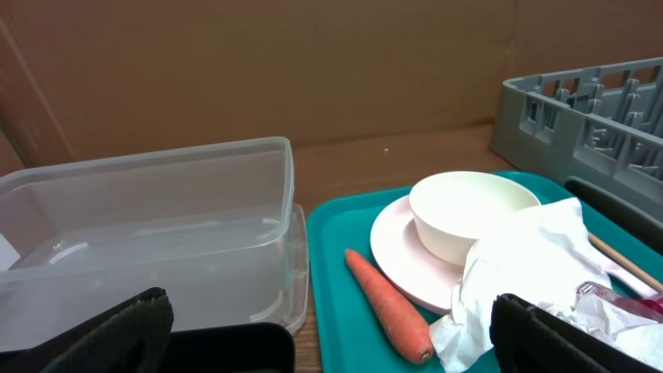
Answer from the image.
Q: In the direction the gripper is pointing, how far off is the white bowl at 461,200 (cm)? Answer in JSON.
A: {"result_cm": 22.3}
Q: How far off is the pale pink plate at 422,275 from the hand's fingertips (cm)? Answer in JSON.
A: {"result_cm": 23.3}
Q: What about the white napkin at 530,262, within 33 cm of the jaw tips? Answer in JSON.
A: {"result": true}
